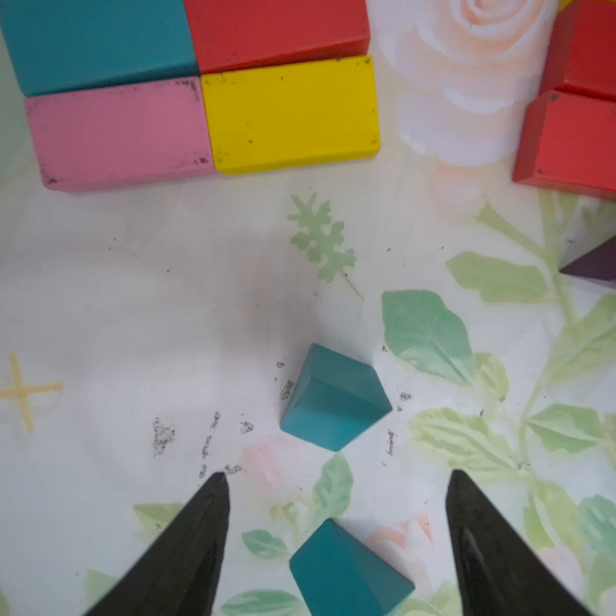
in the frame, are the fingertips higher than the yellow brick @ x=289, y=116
Nope.

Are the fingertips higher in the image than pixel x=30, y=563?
Yep.

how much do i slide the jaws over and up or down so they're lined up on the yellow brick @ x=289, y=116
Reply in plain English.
Approximately 1.9 centimeters to the left and 8.6 centimeters up.

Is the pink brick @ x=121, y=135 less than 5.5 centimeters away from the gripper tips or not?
nope

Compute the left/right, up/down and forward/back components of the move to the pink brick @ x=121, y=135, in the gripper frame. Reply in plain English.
The hand-frame displacement from the fingertips to the pink brick @ x=121, y=135 is 7.6 centimeters to the left, 8.1 centimeters up and 6.8 centimeters forward.

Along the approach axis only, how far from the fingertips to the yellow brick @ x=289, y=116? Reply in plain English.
About 7.3 centimeters, forward only.

